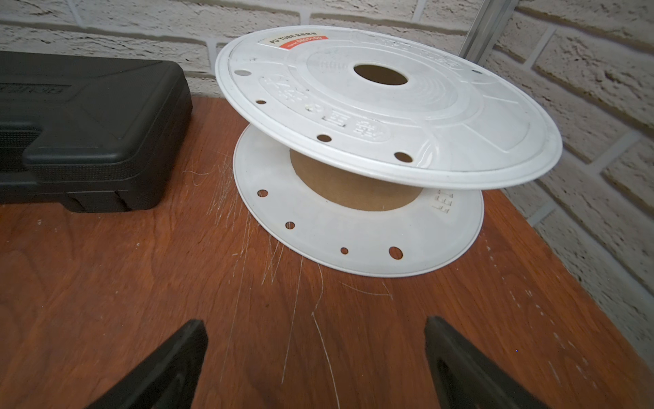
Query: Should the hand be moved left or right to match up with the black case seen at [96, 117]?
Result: left
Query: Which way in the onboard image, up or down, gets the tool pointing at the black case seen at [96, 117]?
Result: up
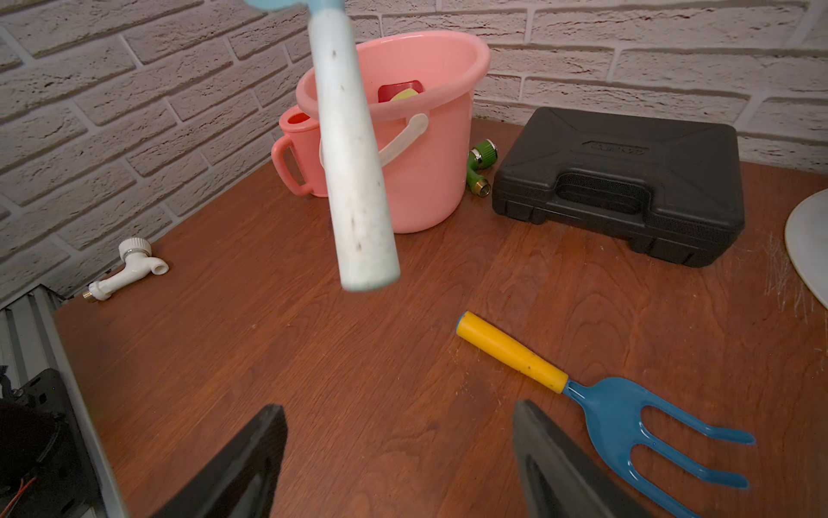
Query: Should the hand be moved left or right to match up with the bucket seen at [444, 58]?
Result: right
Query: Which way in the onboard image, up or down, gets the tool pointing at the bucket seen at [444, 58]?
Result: up
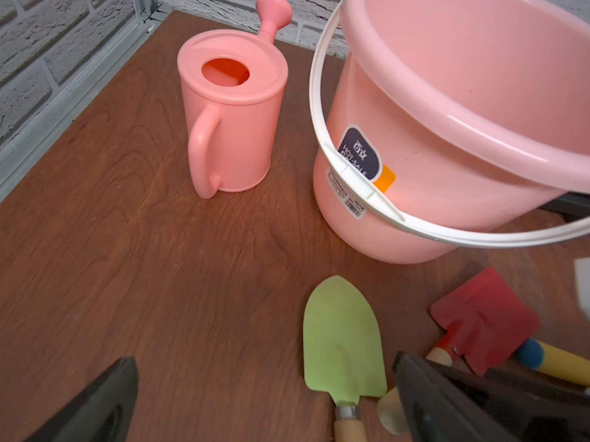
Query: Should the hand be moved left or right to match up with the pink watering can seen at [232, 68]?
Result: left
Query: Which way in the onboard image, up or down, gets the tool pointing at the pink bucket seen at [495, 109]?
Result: up
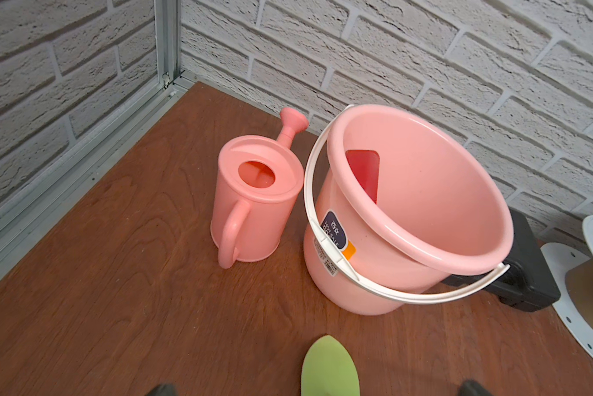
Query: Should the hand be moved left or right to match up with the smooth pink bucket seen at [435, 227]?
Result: right
